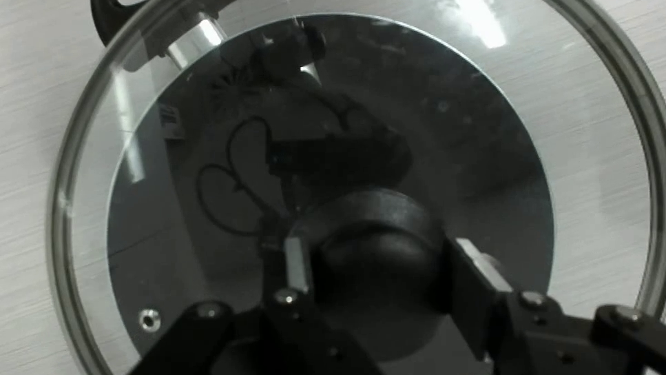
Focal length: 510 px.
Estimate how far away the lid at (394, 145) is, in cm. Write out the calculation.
Actual size: about 24.5 cm
Endpoints: (53, 194), (665, 107)
Apparent size = sqrt((665 - 53)^2 + (194 - 107)^2) = 618 px
Depth = focal length * actual size / apparent size = 510 * 24.5 / 618 = 20.2 cm
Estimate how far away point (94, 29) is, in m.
0.379
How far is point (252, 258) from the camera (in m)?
0.214
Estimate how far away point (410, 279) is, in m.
0.152
